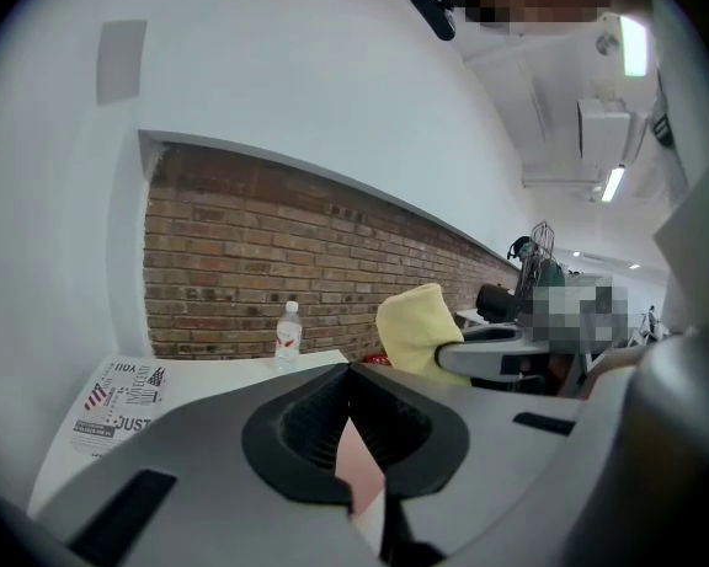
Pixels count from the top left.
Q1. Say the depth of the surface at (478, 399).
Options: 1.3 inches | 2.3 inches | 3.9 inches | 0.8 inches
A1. 2.3 inches

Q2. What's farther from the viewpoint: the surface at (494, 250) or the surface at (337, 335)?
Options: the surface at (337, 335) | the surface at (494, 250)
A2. the surface at (494, 250)

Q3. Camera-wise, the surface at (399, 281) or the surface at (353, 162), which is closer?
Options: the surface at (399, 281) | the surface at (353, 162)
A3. the surface at (353, 162)

